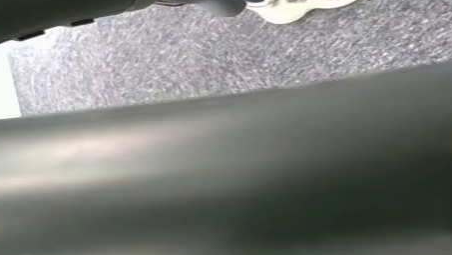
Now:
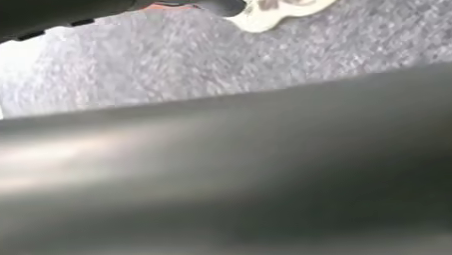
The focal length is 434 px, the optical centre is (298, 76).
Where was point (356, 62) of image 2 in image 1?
[385, 58]
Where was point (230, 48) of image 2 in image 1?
[253, 40]
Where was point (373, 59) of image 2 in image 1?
[403, 56]
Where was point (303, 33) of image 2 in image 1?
[330, 26]
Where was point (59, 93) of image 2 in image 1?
[75, 80]
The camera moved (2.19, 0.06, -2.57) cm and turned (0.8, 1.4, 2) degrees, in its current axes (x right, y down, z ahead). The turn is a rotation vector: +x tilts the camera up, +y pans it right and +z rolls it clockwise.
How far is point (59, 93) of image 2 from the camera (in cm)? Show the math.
Same point in image 1: (75, 80)
Lens distortion: small
Without the rotation = (75, 80) rotated by (-0.8, -1.4, -2) degrees = (62, 94)
Parallax in x = 62 − 59 = 3 px, too small to triangulate
Depth by eye ≈ 110.0 cm
